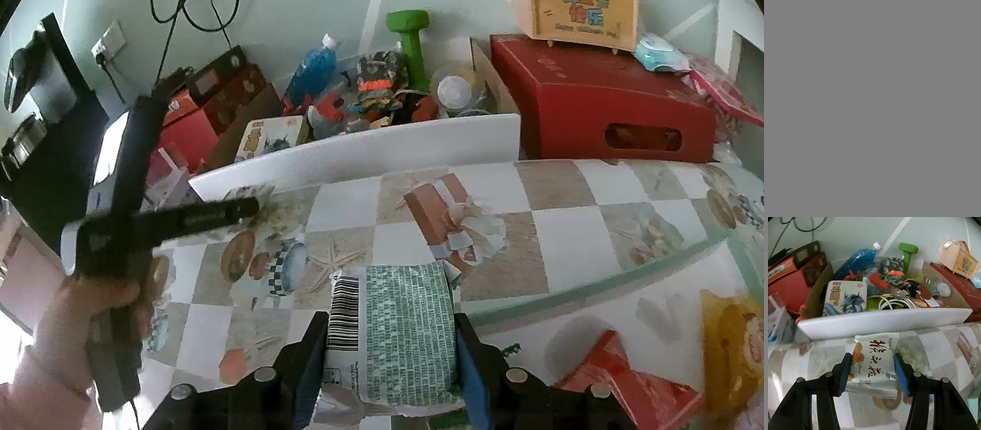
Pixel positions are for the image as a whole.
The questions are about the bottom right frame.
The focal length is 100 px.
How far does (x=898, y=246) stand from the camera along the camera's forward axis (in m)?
0.309

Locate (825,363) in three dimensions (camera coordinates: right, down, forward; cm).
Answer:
(-6.9, 5.6, 12.3)

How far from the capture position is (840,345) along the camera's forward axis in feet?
0.499

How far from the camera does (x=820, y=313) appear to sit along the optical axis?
0.223 meters

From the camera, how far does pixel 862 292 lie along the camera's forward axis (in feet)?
0.787

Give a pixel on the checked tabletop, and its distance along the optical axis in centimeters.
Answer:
[946,348], 14.6 centimeters

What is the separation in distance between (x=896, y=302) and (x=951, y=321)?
0.503 feet

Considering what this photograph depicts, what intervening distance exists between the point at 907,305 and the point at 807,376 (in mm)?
270

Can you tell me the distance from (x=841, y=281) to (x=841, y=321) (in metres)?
0.141

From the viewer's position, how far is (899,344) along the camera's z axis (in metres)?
0.150

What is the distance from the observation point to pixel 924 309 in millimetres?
159

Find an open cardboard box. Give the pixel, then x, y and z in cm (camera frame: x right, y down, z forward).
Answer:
[818, 298], at (-14.3, -6.5, 22.4)

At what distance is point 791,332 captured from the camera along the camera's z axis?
0.235 metres

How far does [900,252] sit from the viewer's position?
1.086ft

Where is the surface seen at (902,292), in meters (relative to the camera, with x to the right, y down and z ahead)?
(0.073, -0.082, 0.251)

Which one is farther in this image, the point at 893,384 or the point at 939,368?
the point at 939,368

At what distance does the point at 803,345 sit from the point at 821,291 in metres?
0.162

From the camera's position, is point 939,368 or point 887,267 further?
point 887,267

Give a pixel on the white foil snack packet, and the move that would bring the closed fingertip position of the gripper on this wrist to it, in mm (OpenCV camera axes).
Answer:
[873, 364], offset (2, 3, -21)

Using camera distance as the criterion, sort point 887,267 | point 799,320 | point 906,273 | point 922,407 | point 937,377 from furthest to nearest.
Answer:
1. point 906,273
2. point 887,267
3. point 799,320
4. point 937,377
5. point 922,407
